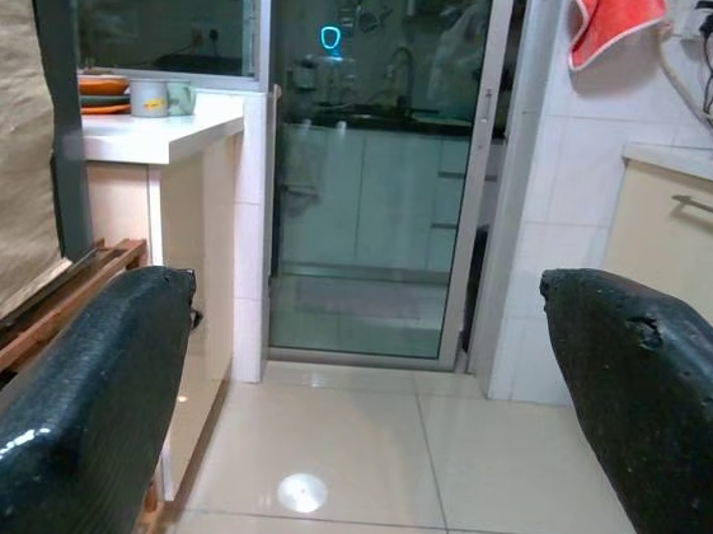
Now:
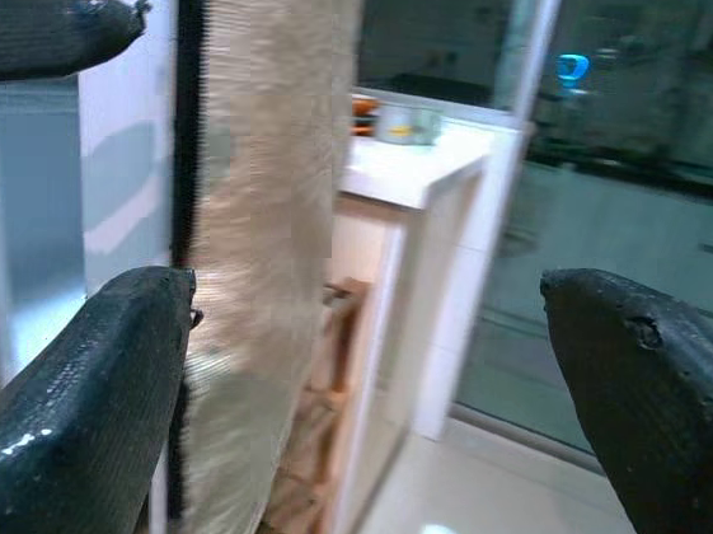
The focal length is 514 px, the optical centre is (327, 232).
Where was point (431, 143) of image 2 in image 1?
[191, 113]
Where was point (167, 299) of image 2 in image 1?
on the gripper
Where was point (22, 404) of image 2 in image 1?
on the gripper
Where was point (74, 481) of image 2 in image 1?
on the gripper
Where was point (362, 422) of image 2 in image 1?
hidden
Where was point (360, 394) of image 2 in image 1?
hidden
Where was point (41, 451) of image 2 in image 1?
on the gripper
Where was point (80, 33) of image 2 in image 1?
out of view
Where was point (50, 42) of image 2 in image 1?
out of view
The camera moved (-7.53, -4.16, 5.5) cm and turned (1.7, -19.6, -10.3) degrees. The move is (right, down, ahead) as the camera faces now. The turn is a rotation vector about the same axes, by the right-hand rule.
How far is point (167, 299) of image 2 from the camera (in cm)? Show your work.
Match in image 1: it moves with the camera, so can't triangulate
Depth ≈ 8.2 cm
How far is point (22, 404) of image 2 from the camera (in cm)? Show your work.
Match in image 1: it moves with the camera, so can't triangulate
Depth ≈ 5.8 cm
